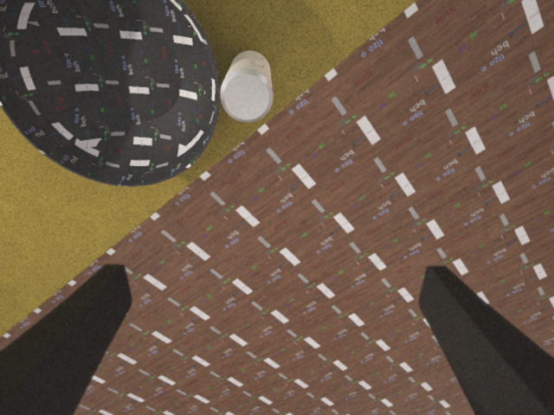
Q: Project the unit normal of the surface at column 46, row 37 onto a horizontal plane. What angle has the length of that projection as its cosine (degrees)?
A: 50°.
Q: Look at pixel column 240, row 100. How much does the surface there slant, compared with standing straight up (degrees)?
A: 90°.
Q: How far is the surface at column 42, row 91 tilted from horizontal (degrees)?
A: 50°.
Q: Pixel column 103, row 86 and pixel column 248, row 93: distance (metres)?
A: 0.238 m.
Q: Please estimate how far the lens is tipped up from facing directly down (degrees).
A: 33°.
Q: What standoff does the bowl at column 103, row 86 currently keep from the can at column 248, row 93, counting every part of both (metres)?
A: 0.005 m.
